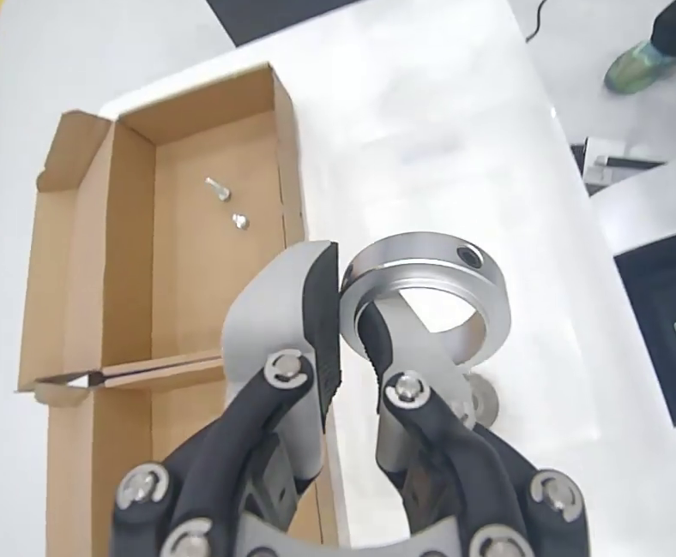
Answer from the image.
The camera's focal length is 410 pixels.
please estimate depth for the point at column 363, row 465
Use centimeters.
38.3 centimeters
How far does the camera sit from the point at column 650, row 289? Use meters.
0.744 meters
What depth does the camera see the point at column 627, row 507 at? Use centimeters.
31.4 centimeters
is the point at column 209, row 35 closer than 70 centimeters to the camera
No
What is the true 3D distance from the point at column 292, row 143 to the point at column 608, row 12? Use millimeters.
1322 millimeters
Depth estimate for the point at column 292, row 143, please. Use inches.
18.8 inches
